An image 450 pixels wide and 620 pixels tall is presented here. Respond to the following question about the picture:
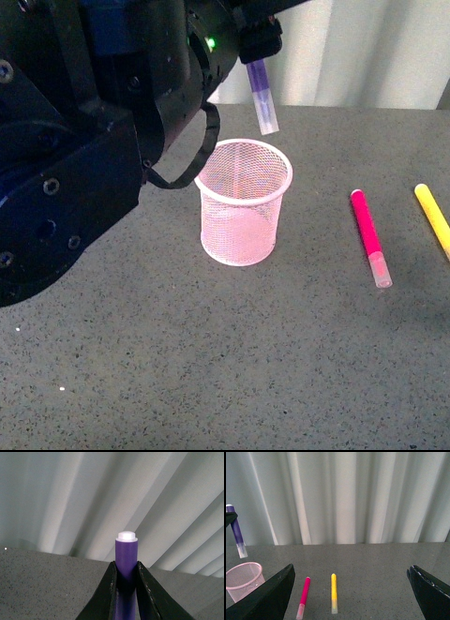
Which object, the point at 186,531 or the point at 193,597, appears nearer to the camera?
the point at 186,531

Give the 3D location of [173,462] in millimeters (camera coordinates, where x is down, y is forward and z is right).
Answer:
(-159, 290, 130)

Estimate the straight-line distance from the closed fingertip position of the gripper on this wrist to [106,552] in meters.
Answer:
0.323

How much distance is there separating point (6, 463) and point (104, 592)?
30.4cm

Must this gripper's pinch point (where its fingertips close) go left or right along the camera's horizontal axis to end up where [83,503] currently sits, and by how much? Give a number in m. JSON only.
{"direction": "left", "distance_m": 0.073}

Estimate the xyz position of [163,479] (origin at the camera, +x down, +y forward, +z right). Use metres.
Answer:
(-0.131, 0.312, 0.115)

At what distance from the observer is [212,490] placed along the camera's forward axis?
0.356m

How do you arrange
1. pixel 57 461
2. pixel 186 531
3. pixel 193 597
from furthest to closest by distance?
pixel 193 597 > pixel 186 531 > pixel 57 461

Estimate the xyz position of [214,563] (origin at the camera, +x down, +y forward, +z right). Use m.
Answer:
(0.115, 0.625, 0.461)

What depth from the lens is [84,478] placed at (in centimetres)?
26.8

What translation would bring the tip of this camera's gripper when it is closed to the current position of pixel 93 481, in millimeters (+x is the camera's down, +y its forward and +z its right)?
(-137, 183, -47)

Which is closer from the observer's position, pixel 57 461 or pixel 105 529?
pixel 57 461

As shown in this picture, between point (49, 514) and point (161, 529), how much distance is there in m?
0.321

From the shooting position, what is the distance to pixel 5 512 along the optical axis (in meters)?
0.302

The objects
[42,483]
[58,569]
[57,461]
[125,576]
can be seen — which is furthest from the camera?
[58,569]

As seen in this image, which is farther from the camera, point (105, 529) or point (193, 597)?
point (193, 597)

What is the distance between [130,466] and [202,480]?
7.53 inches

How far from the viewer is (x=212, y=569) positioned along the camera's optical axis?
0.650 m

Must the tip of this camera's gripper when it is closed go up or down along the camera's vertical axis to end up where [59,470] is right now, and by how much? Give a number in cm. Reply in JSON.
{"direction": "up", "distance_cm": 15.4}

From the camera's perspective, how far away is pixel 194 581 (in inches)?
24.32

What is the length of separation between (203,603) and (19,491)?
0.688 m

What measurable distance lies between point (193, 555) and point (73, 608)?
49.7 centimetres

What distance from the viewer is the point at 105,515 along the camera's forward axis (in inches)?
14.49

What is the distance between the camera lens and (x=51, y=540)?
35.2 centimetres

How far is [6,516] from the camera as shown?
311 mm

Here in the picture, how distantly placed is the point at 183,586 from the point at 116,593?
1.855 ft

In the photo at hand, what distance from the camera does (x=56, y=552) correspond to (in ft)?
1.256
